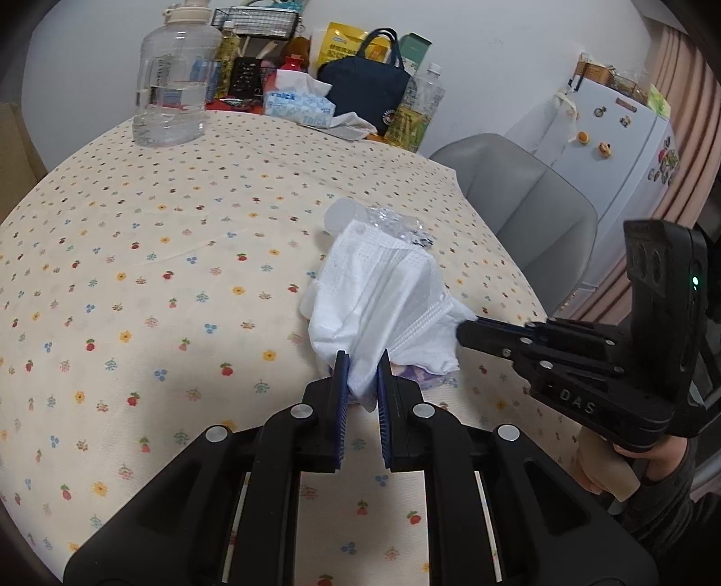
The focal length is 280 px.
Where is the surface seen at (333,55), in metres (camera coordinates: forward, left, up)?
(0.561, 0.074, 0.642)

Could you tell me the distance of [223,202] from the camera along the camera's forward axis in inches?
8.81

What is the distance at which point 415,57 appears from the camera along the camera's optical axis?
66.1 cm

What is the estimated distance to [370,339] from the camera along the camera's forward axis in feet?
0.390

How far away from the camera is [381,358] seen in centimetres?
11.2

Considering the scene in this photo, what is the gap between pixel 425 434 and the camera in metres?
0.071

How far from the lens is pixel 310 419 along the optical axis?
7.4 centimetres

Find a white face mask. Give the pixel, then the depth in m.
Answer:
(387,289), 0.129 m

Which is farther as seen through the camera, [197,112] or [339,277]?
[197,112]

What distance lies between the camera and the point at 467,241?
335mm

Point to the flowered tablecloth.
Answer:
[134,253]

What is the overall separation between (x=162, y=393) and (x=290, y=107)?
51.2 cm

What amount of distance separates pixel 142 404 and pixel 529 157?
83.6 cm

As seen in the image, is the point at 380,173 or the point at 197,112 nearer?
the point at 197,112

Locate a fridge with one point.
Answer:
[617,149]

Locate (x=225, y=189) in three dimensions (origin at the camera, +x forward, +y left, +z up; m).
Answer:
(0.239, 0.132, 0.097)

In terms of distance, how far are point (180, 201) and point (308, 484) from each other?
242 millimetres

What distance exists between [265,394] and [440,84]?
0.660m

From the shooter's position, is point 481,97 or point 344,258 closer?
point 344,258

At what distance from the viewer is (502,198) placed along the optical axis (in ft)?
1.973

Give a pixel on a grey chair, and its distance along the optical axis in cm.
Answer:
(527, 208), 56.8 cm

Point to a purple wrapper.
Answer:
[423, 377]
